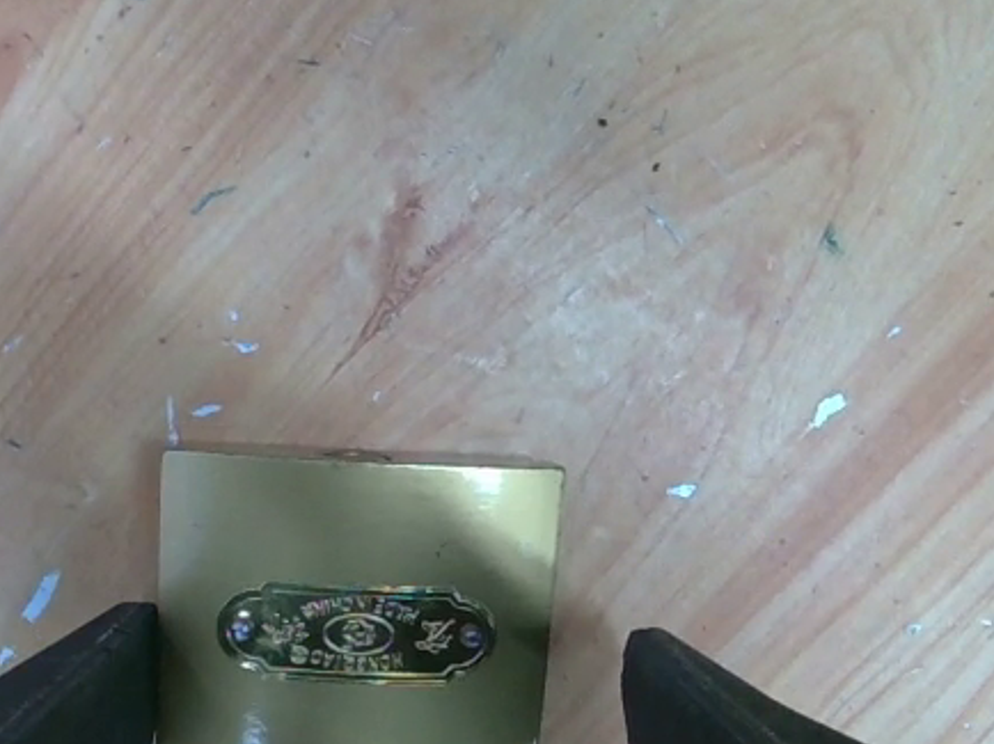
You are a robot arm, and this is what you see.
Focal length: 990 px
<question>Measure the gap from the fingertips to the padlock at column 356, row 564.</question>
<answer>0.017 meters</answer>
